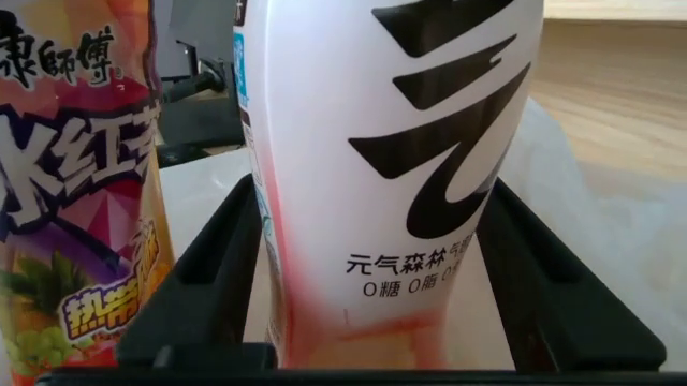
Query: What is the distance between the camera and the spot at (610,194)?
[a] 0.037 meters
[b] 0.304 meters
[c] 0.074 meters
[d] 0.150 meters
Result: b
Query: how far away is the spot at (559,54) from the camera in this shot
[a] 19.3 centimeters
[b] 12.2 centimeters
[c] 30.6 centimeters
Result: c
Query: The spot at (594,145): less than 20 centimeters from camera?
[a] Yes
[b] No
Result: b
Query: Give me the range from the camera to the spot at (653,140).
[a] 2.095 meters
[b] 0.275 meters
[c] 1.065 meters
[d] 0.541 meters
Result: b
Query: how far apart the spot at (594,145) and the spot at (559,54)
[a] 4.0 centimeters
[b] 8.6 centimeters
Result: b
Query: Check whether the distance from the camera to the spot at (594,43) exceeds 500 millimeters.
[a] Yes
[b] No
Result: b
